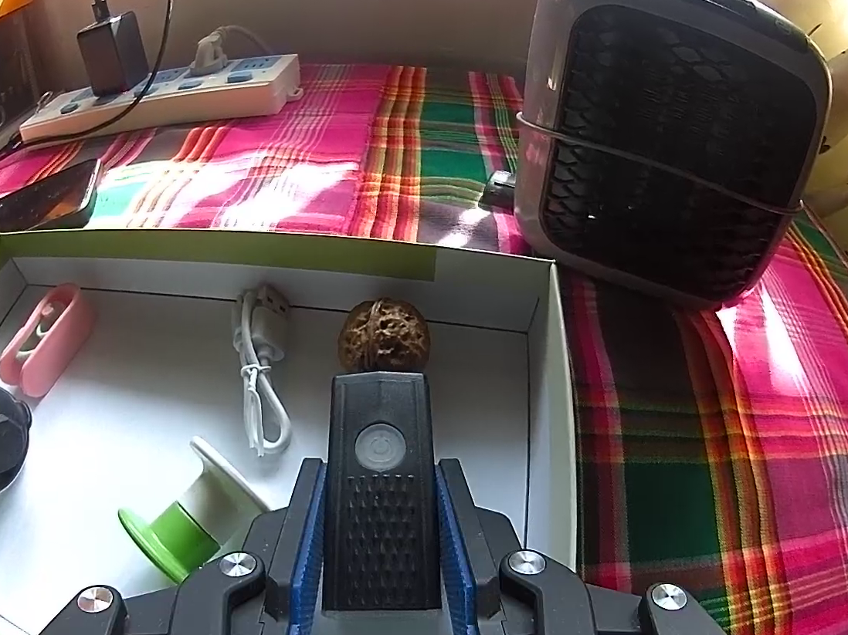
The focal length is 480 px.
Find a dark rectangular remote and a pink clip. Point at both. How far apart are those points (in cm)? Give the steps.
Dark rectangular remote: pixel (381, 517), depth ≈ 10.3 cm
Pink clip: pixel (55, 332), depth ≈ 15.3 cm
Gap in the image plane ≈ 13.2 cm
Depth gap = 15.3 − 10.3 = 5.0 cm
Straight-line distance = √(gap in the image plane² + depth gap²) = √(13.2² + 5.0²) = 14.1 cm
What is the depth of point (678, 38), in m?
0.101
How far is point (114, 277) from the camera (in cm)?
17.8
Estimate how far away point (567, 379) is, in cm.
11.2
